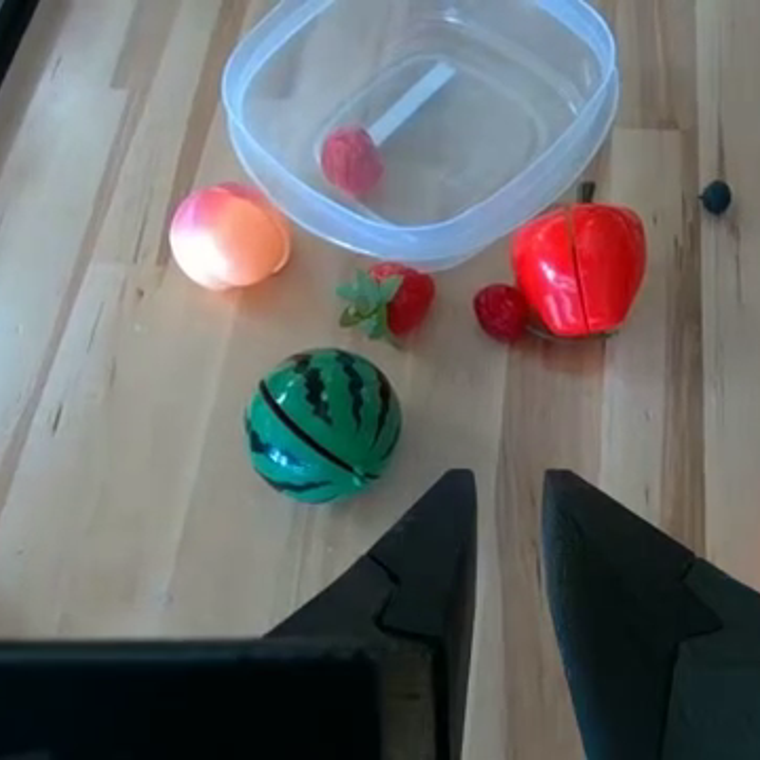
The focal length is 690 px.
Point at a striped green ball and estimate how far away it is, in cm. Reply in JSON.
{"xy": [324, 412], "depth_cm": 25.1}
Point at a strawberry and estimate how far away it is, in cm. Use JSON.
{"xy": [391, 292], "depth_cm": 30.3}
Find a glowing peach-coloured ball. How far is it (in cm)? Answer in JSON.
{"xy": [231, 231], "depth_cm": 30.9}
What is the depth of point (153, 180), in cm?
37.0
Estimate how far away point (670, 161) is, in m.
0.35
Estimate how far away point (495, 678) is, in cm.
26.6
